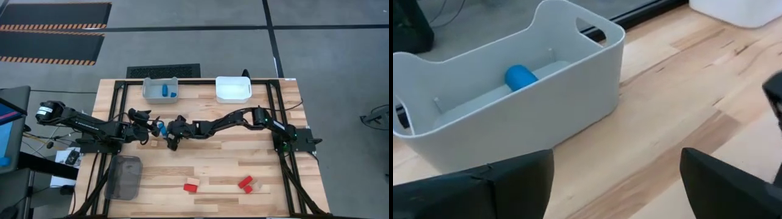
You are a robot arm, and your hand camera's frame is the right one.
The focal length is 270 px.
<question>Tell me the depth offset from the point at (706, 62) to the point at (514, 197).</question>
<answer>Roughly -262 millimeters.</answer>
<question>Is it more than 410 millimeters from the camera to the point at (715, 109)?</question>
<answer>Nope.</answer>
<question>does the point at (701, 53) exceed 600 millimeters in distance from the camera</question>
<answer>Nope.</answer>
